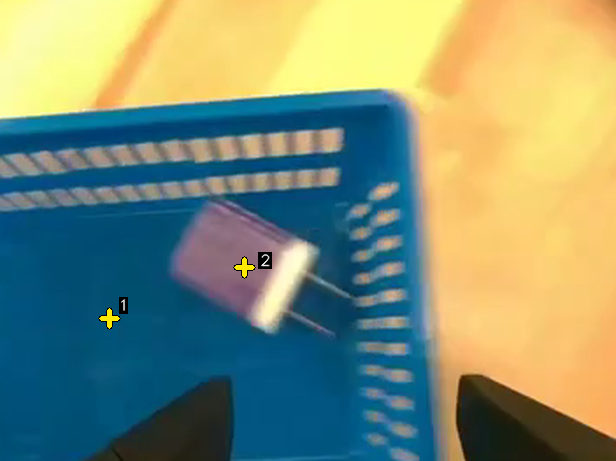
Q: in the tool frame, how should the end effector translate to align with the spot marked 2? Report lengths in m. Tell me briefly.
Correction is 0.026m left and 0.007m up.

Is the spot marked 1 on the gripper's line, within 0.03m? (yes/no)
No

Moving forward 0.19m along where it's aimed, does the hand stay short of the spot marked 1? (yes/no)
No

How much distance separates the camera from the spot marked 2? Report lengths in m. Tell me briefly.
Maybe 0.165m.

